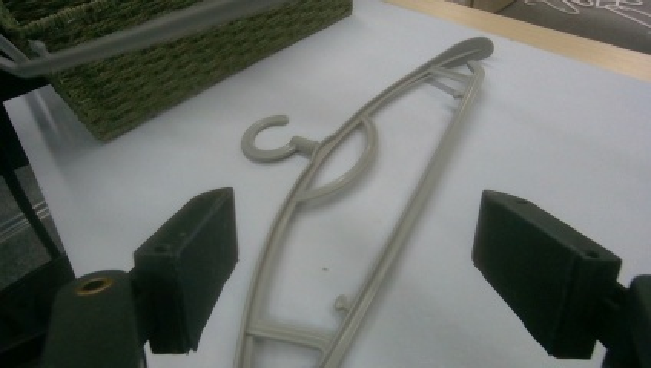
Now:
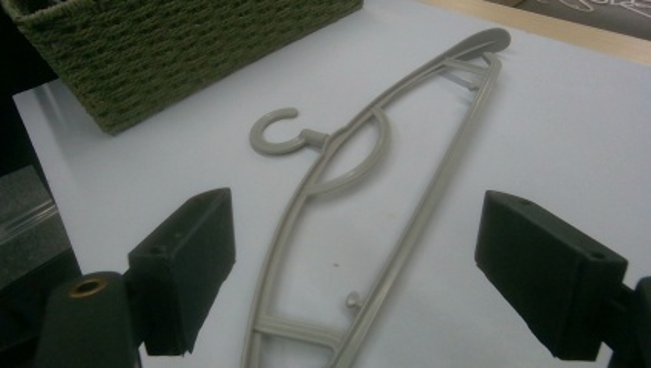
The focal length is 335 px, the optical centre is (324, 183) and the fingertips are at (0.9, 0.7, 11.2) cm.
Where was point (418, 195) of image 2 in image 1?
[404, 200]
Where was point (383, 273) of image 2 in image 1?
[370, 277]
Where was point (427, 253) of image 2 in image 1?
[413, 257]
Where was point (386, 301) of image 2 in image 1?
[373, 303]
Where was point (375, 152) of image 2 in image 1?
[363, 159]
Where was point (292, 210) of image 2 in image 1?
[283, 216]
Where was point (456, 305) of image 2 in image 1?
[441, 307]
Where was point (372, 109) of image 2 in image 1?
[360, 116]
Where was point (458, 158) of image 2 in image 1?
[442, 164]
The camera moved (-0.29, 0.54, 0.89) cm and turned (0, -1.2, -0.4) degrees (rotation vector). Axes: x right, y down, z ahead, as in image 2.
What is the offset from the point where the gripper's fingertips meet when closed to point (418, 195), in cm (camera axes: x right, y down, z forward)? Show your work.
Same point in image 1: (404, 200)
Lens distortion: small
Corrected for the turn = (404, 200) rotated by (0, 1.2, 0.4) degrees = (411, 201)
Parallax in x = 411 - 418 = -7 px, too small to triangulate
Estimated depth: about 25.6 cm
Right of the camera = (x - centre x) * depth / focal length = (418 - 324) * 25.6 / 335 = 7.2 cm
Down from the camera = (y - centre y) * depth / focal length = (195 - 183) * 25.6 / 335 = 0.9 cm
From the fingertips = (right, down, depth) - fingertips = (7.2, 0.9, 25.6) - (0.9, 0.7, 11.2) = (6.3, 0.2, 14.4) cm
Between the fingers? no
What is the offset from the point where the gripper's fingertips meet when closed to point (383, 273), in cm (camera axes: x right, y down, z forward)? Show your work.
Same point in image 1: (370, 277)
Lens distortion: small
Corrected for the turn = (370, 277) rotated by (0, 1.2, 0.4) degrees = (377, 278)
Parallax in x = 377 - 383 = -6 px, too small to triangulate
Estimated depth: about 21.2 cm
Right of the camera = (x - centre x) * depth / focal length = (383 - 324) * 21.2 / 335 = 3.7 cm
Down from the camera = (y - centre y) * depth / focal length = (273 - 183) * 21.2 / 335 = 5.7 cm
From the fingertips = (right, down, depth) - fingertips = (3.7, 5.7, 21.2) - (0.9, 0.7, 11.2) = (2.8, 5.0, 10.0) cm
Between the fingers? no
